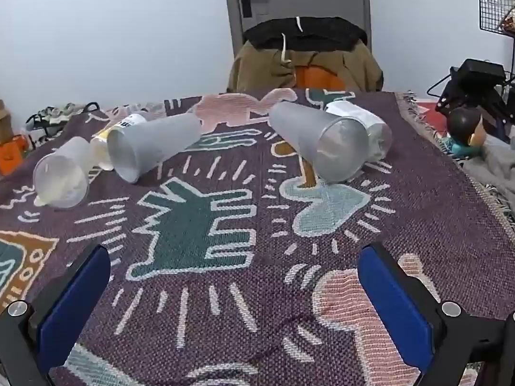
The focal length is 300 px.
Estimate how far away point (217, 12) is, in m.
1.646
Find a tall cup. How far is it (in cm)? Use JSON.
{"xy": [138, 148], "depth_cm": 39.8}
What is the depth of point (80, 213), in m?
0.374
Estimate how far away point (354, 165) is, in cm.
36.1
